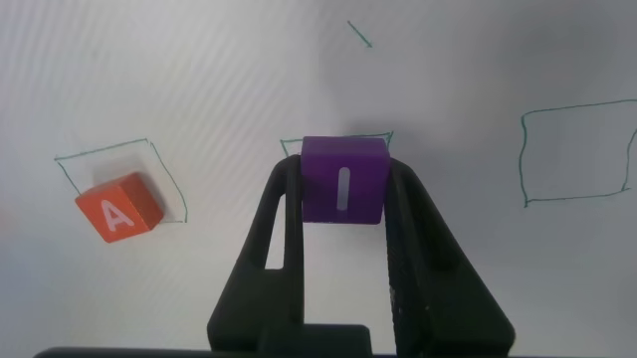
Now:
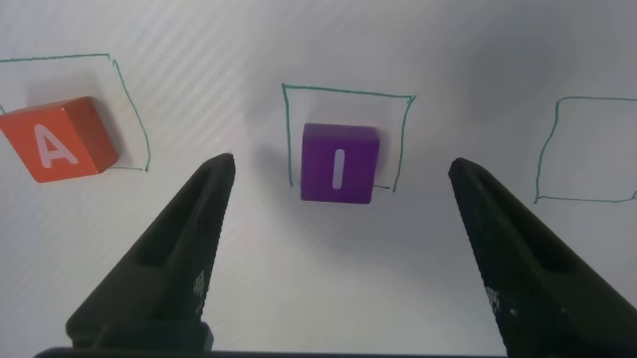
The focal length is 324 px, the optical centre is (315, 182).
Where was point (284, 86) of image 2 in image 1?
[282, 141]
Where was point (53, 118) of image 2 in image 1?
[113, 194]
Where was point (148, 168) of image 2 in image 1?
[187, 220]
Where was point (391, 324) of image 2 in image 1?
hidden
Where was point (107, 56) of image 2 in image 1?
[146, 140]
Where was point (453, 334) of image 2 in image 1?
hidden
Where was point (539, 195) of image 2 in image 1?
[528, 199]
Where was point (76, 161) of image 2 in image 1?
[132, 223]
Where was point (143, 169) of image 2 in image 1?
[183, 221]
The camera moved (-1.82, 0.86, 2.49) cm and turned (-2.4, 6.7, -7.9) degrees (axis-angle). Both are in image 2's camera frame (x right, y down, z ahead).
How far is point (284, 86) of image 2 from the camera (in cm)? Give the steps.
In image 1: (282, 141)
Lens distortion: small
Corrected for the turn = (282, 141) rotated by (2.4, -6.7, 7.9) degrees = (250, 119)
Disparity in x = 250 - 284 = -34 px
Pixels from centre = 250 - 315 = -65 px
Depth = (focal length * move right - pixels from centre * move ahead) / disparity = (324 * (-1.82) - (-65) * 2.49) / (-34) = (-589.68 - (-161.85)) / (-34) = -427.83 / (-34) = 12.6 cm
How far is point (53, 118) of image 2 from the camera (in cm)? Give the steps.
In image 1: (113, 194)
Lens distortion: small
Corrected for the turn = (113, 194) rotated by (2.4, -6.7, 7.9) degrees = (57, 148)
Disparity in y = 148 - 118 = 30 px
Pixels from centre = 148 - 182 = -34 px
Depth = (focal length * move down - pixels from centre * move ahead) / disparity = (324 * 0.86 - (-34) * 2.49) / 30 = (278.64 - (-84.66)) / 30 = 363.3 / 30 = 12.1 cm
